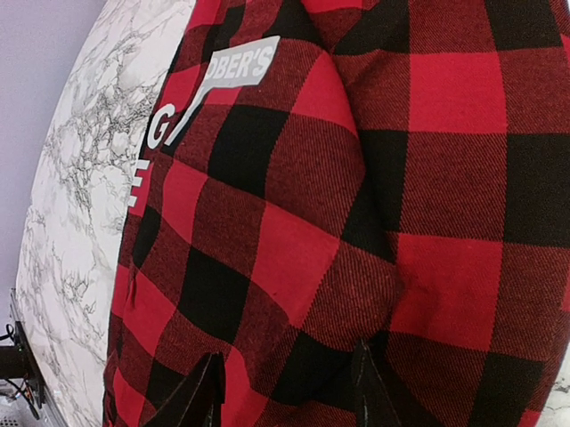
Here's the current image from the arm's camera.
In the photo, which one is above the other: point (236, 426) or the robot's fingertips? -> The robot's fingertips.
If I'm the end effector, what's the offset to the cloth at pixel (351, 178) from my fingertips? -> Right 2 cm, up 5 cm and forward 4 cm.
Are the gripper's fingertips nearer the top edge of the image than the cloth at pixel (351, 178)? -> No.
